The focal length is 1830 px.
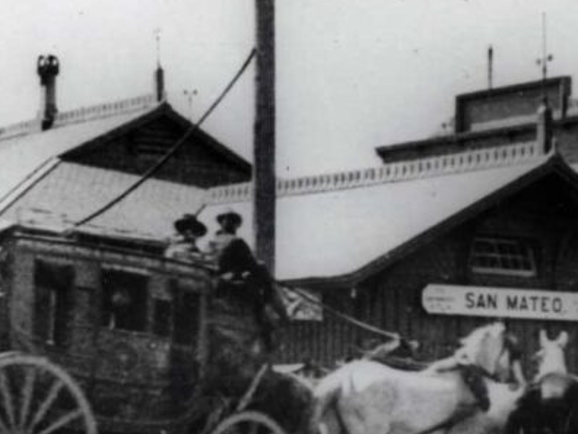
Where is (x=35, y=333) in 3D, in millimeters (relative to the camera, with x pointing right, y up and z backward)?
(-2021, -932, -14561)

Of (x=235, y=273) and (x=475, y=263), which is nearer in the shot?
(x=235, y=273)

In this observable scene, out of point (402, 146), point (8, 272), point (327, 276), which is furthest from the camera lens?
point (402, 146)

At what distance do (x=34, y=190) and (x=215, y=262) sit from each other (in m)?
12.0

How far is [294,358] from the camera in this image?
22646mm

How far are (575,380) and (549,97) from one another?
38577 millimetres

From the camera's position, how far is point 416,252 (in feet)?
73.3

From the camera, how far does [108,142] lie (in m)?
31.2

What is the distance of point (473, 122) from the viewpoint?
60057 mm

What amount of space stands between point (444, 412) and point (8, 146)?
56.5ft

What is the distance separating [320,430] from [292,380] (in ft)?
2.53

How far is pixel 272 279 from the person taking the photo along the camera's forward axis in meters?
16.1

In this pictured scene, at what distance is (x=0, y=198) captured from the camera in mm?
26781

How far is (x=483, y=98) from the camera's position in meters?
59.6

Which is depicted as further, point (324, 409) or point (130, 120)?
point (130, 120)

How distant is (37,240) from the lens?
14.6 meters

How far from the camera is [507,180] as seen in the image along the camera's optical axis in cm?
2286

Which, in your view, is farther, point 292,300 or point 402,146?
point 402,146

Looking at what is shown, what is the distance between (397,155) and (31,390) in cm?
4930

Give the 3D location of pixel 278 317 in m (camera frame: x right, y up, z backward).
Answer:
(-0.10, -0.90, -16.34)

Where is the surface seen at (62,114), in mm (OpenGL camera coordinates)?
(-4164, 1875, -33522)

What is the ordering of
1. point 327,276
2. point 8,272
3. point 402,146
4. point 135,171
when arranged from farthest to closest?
point 402,146 → point 135,171 → point 327,276 → point 8,272

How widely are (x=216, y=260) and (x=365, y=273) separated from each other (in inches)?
211
